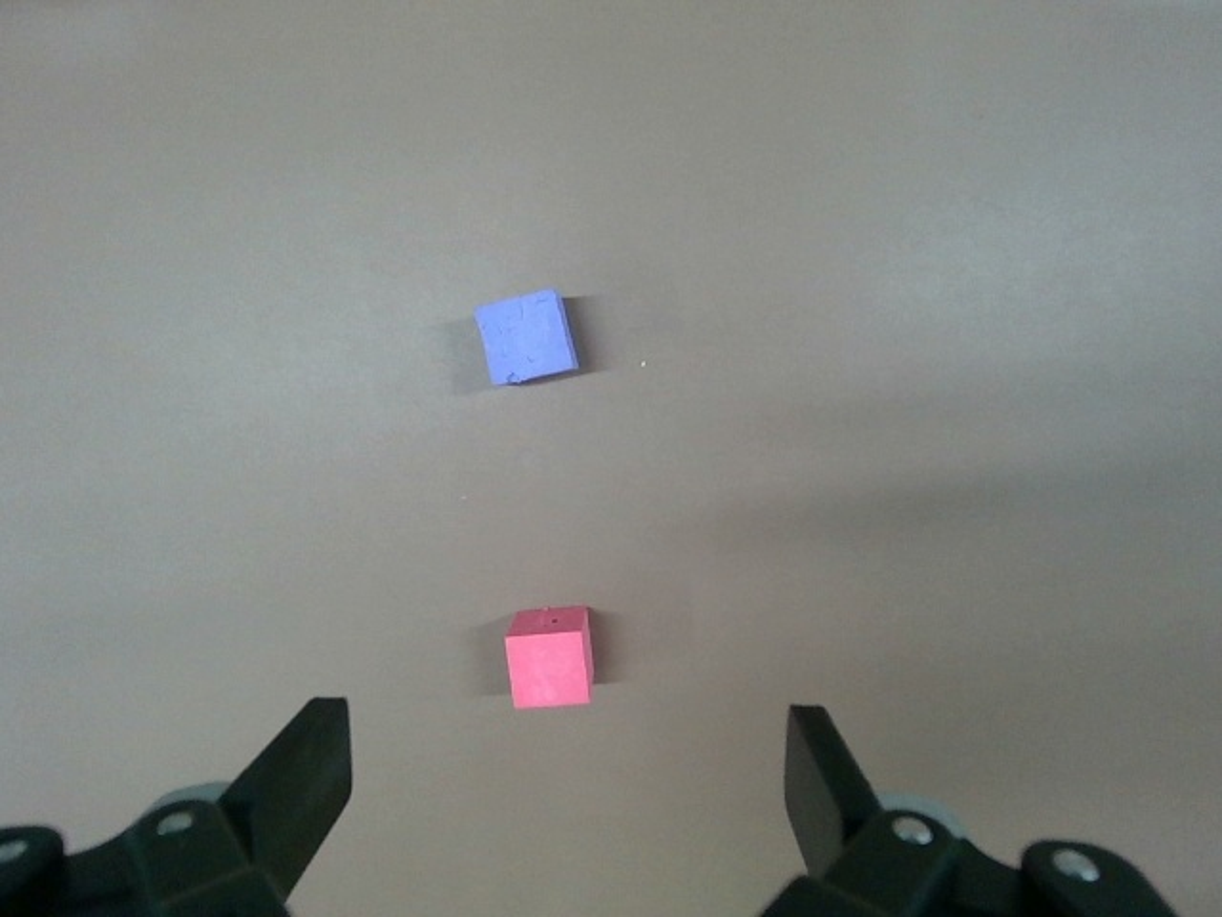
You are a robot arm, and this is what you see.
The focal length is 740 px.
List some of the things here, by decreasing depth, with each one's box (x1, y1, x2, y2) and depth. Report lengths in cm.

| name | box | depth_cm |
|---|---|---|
| pink cube | [504, 606, 594, 709] | 57.3 |
| blue cube | [475, 290, 579, 386] | 54.4 |

